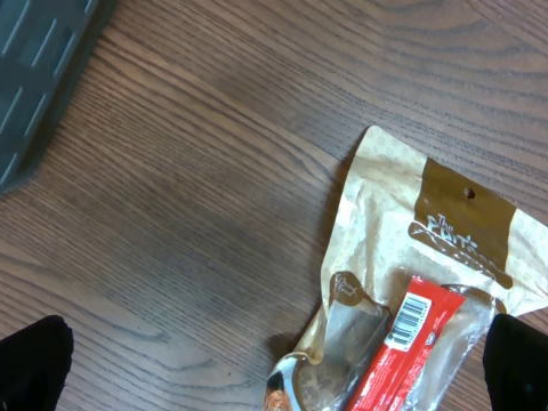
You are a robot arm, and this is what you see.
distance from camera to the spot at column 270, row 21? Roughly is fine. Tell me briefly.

The spot at column 270, row 21 sits about 24 centimeters away.

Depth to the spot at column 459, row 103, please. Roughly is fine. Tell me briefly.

It's about 24 centimeters away.

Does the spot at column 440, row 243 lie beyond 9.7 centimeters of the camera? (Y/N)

Y

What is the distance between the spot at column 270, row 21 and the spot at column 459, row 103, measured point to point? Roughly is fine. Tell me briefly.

Looks like 13 centimeters.

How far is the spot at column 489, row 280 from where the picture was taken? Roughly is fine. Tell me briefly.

That's 21 centimeters.

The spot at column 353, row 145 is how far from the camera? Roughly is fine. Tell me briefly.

24 centimeters.

